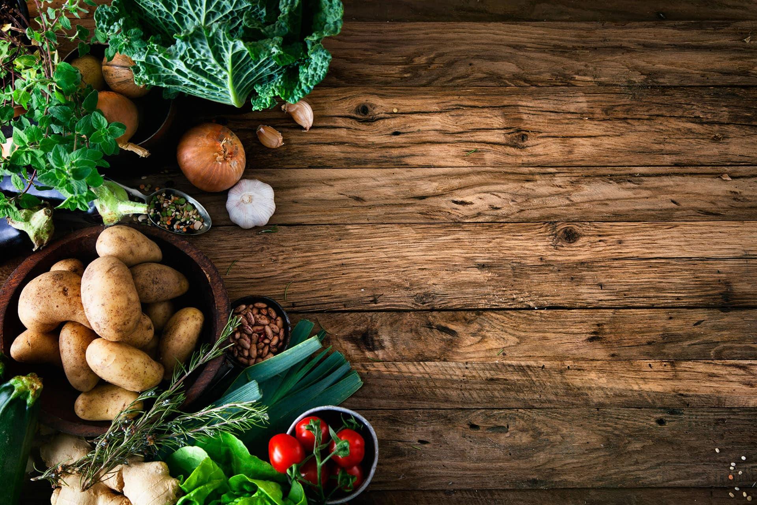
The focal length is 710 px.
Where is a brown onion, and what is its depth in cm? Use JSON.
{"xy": [211, 157], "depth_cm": 83.8}
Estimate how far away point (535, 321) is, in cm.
90.8
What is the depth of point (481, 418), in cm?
87.6
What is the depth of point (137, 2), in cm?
73.3
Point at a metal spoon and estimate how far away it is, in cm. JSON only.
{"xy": [180, 195], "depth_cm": 85.8}
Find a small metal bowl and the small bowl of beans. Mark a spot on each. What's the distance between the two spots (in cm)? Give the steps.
Small metal bowl: pixel (278, 311), depth ≈ 83.2 cm
Small bowl of beans: pixel (258, 330), depth ≈ 80.4 cm
Difference across the image ≈ 2.6 cm
Depth difference = 83.2 − 80.4 = 2.8 cm
Distance = √(difference across the image² + depth difference²) = √(2.6² + 2.8²) = 3.8 cm
